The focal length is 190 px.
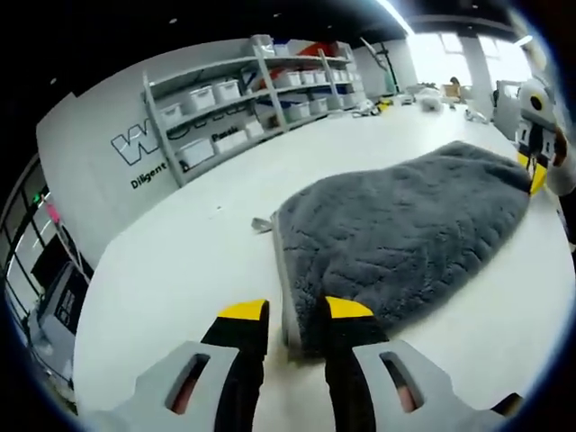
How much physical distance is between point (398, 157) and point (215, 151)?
244.7 cm

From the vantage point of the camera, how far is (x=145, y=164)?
1894 millimetres

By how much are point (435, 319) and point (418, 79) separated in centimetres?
640.7

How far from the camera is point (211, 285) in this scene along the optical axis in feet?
0.647

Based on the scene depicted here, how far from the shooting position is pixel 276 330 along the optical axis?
0.429ft

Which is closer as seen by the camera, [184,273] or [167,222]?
[184,273]

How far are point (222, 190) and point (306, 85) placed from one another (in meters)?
3.382

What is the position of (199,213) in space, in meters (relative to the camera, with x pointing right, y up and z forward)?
(-0.219, 0.005, 0.416)

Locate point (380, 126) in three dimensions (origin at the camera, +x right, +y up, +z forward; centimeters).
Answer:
(35.6, 35.9, 64.9)

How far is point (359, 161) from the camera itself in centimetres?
37.4

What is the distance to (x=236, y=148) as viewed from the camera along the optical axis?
2.490m

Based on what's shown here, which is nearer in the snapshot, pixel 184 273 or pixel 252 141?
pixel 184 273

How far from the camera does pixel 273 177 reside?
0.451 metres

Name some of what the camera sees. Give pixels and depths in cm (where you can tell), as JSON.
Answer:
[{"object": "white table", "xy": [171, 270], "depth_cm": 24.8}, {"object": "grey towel", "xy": [406, 238]}]

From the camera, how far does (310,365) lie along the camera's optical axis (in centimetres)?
9.9

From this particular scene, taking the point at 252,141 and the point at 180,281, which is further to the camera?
the point at 252,141

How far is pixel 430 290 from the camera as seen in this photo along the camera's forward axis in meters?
0.099

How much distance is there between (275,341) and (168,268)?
0.230 m
